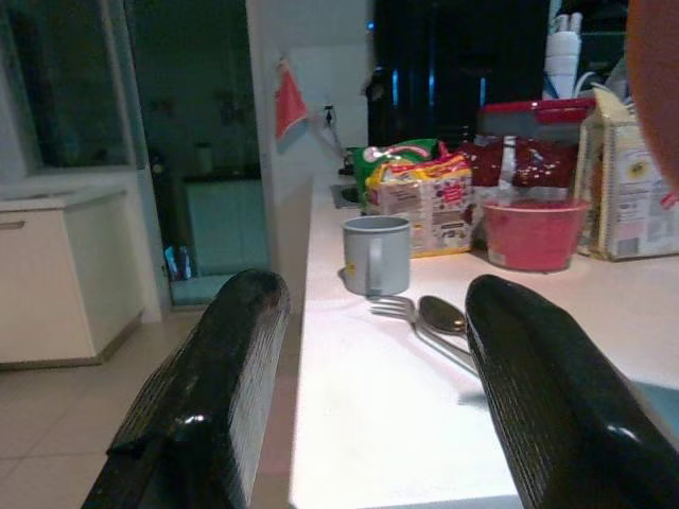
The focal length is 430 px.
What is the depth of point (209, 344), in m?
0.068
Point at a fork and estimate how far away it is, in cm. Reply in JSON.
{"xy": [393, 306], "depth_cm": 44.3}
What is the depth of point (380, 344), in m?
0.367
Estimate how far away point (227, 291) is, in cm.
8.4
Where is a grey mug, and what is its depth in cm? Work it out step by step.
Position in the image: (376, 239)
Endpoints: (345, 255), (408, 255)
Apparent span = 408 − 345 = 63 px
Real span ≈ 7.1 cm
Distance = focal length × real span ÷ apparent span = 430 × 7.1 ÷ 63 = 48.5 cm
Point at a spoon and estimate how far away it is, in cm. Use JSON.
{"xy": [439, 313], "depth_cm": 39.6}
